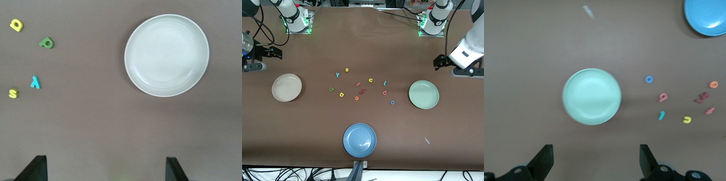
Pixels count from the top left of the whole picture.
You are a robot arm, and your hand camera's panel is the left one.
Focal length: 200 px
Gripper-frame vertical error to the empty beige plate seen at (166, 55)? up by 0.101 m
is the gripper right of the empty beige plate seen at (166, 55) no
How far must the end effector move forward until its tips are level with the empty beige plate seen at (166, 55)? around 0.345 m
